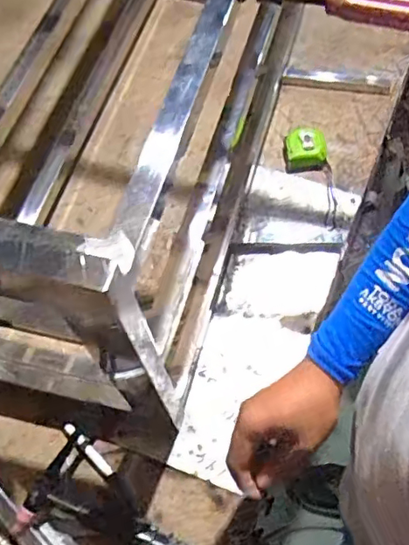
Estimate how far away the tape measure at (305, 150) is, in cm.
88.1
